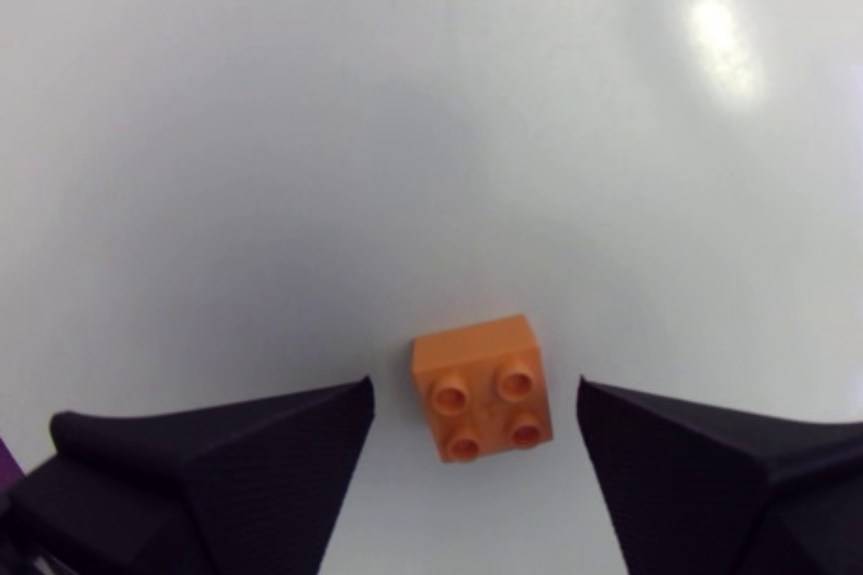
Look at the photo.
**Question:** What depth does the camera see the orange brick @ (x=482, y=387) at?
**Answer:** The orange brick @ (x=482, y=387) sits about 10.2 centimetres away.

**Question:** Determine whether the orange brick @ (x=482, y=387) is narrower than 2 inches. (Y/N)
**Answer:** Y.

